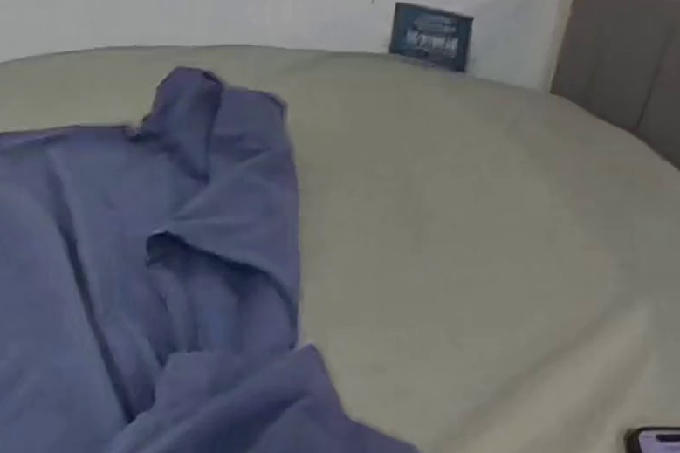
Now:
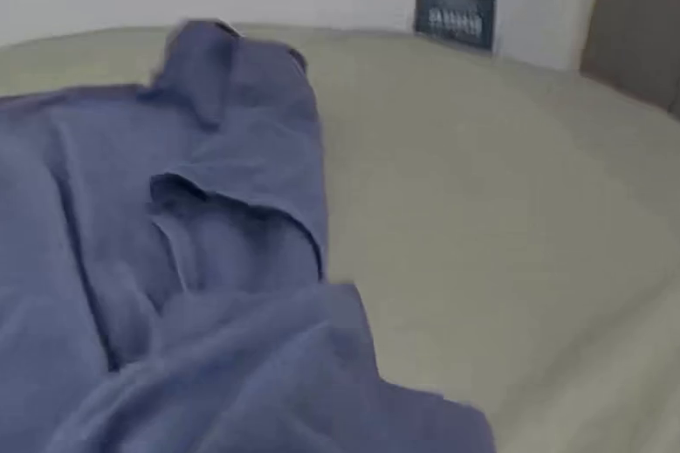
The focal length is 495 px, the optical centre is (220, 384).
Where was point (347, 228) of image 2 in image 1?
[322, 275]
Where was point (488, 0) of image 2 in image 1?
[464, 21]
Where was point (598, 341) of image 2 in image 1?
[537, 374]
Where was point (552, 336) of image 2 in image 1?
[496, 371]
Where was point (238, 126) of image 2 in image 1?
[223, 180]
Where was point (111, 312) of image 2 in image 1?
[120, 359]
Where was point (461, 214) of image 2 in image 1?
[423, 258]
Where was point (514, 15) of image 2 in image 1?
[489, 36]
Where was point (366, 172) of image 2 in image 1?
[339, 217]
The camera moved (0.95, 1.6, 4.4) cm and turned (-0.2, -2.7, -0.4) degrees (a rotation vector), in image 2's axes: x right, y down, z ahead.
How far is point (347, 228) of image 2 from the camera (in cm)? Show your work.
In image 1: (322, 275)
Lens distortion: too large to triangulate
Depth ≈ 25.6 cm
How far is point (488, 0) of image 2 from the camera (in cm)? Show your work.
In image 1: (464, 21)
Lens distortion: too large to triangulate
Depth ≈ 70.1 cm
